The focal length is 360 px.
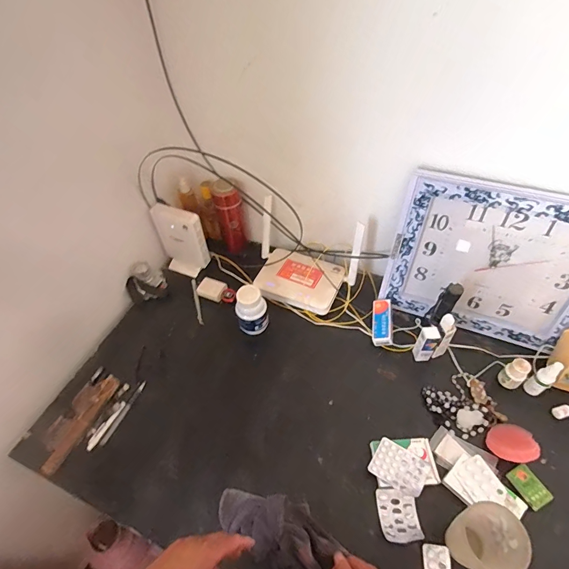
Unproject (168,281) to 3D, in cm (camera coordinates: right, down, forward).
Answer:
(-29.5, -0.8, 91.9)

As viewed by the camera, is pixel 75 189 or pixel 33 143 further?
pixel 75 189

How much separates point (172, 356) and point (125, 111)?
50.0cm

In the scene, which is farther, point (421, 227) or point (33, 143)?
point (421, 227)

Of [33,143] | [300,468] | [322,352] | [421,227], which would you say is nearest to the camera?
[33,143]

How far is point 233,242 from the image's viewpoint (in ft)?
3.23

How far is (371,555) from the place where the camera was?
0.55m

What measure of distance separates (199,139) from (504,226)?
64.9 cm

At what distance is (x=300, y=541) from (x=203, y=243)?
2.075 ft

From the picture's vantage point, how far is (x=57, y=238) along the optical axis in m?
0.69

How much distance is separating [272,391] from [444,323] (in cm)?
36.0

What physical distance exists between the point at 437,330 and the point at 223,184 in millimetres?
554

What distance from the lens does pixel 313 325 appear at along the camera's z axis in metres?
0.82

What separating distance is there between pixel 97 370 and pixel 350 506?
0.57 meters

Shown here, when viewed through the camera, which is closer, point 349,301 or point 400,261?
point 400,261

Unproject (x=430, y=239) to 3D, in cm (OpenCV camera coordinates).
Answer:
(29.3, -9.0, 72.9)

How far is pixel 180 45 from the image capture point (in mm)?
685

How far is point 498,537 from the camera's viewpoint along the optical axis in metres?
0.51

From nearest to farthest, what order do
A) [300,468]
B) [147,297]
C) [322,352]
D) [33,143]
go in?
[33,143]
[300,468]
[322,352]
[147,297]

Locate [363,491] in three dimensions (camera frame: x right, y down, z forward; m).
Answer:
(0.132, 0.346, 0.598)

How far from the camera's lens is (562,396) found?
683 mm

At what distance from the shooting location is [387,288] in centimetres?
81.3

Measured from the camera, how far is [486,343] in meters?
0.79
